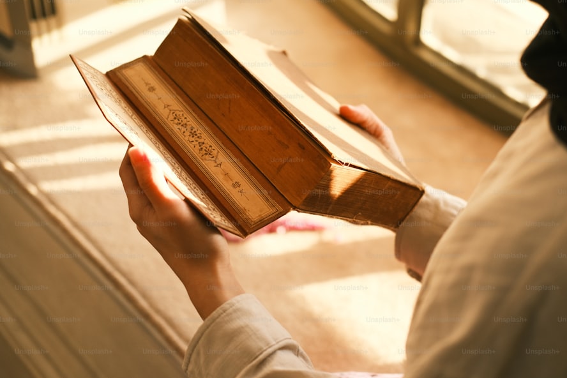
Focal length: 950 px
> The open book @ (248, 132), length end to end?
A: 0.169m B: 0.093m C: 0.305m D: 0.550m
C
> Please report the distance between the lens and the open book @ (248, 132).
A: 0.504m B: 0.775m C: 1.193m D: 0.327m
B
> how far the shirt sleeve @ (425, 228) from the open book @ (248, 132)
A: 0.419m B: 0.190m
B
